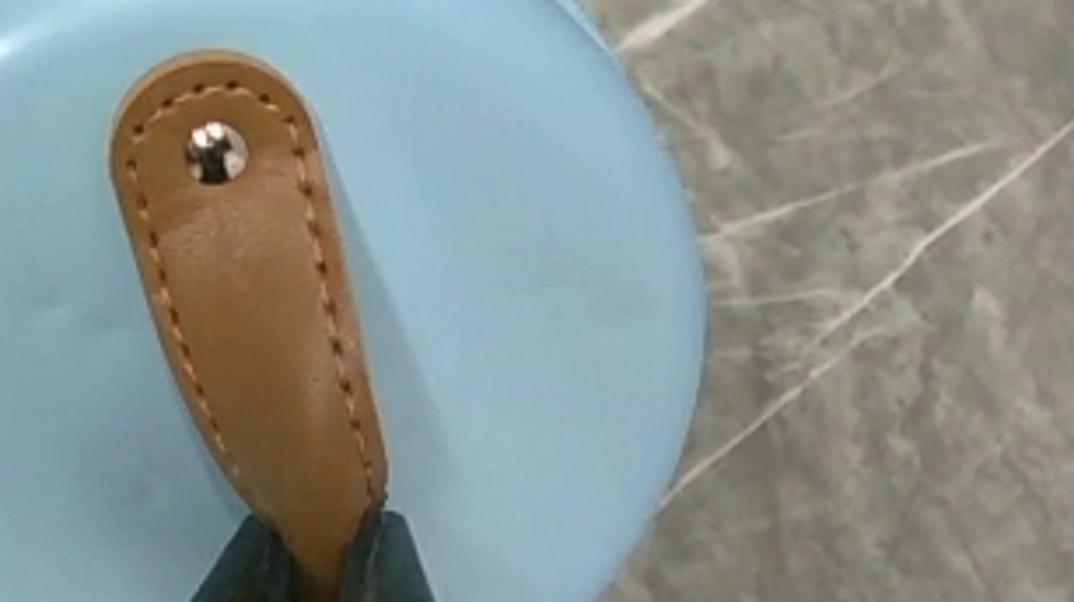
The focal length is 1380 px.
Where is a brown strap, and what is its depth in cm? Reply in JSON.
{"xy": [218, 162], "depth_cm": 12.7}
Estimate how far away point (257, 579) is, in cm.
11.9
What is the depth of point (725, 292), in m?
0.383
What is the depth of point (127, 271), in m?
0.134
